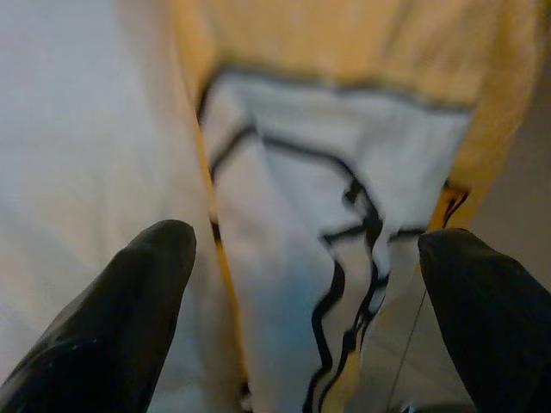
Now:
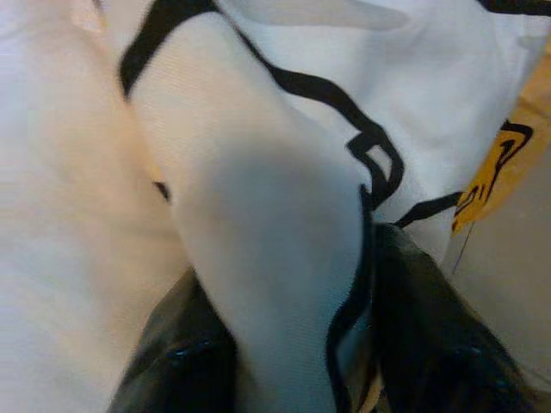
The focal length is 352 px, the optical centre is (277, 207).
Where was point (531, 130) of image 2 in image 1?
[468, 191]
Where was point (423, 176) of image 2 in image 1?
[401, 214]
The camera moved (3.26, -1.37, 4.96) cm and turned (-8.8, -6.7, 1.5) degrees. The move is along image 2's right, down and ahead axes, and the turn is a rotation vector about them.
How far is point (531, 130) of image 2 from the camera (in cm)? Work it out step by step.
Same point in image 1: (468, 191)
Lens distortion: small
With the camera's turn undone = (468, 191) rotated by (8.8, 6.7, -1.5) degrees = (529, 126)
Parallax in y = 126 - 130 = -4 px, too small to triangulate
Depth ≈ 26.6 cm
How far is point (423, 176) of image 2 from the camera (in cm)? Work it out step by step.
Same point in image 1: (401, 214)
Lens distortion: small
With the camera's turn undone = (401, 214) rotated by (8.8, 6.7, -1.5) degrees = (450, 155)
Parallax in x = 450 - 423 = 27 px
Pixels from centre = 450 - 277 = 173 px
Depth = (focal length × move right - pixels from centre × move ahead) / parallax = (352 × 3.26 - 173 × 4.96) / 27 = (1147.52 - 858.08) / 27 = 289.44 / 27 = 10.7 cm
